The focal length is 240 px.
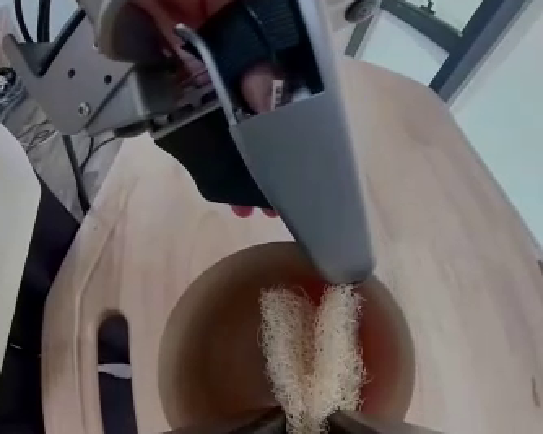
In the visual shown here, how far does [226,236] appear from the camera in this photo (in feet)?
0.71

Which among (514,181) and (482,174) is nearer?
(482,174)

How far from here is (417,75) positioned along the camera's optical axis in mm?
1003

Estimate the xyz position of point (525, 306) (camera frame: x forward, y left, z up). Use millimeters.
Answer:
(234, -381, -110)

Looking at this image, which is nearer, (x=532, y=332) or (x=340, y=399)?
(x=340, y=399)

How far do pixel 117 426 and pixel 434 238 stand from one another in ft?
1.22

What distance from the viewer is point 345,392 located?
8.4cm

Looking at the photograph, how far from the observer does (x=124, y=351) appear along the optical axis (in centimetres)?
15.2

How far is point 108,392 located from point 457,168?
0.58m

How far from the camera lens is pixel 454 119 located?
1.825ft

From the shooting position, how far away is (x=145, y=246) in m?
0.20

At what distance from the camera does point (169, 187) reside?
241mm

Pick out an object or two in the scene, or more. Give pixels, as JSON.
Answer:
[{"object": "bowl", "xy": [202, 356]}, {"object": "scourer", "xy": [312, 337]}]

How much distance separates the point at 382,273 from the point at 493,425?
0.708 ft

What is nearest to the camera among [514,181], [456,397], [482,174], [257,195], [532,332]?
[257,195]

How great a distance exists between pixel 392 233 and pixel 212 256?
0.638ft

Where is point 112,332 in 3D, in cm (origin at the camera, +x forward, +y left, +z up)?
(15.8, 12.2, -7.8)

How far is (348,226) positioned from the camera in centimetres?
7.4
